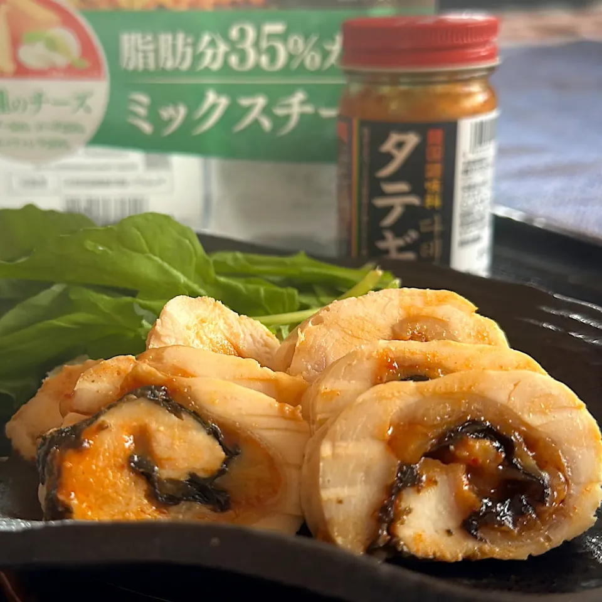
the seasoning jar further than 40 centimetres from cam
no
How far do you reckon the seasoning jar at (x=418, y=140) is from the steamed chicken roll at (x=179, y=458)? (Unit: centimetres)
14.9 centimetres
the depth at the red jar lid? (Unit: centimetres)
32.4 centimetres
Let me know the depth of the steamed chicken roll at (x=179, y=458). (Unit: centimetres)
22.0 centimetres
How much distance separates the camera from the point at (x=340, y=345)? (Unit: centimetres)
24.1 centimetres
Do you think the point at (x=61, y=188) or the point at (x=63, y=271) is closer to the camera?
the point at (x=63, y=271)
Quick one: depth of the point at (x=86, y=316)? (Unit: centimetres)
27.4 centimetres
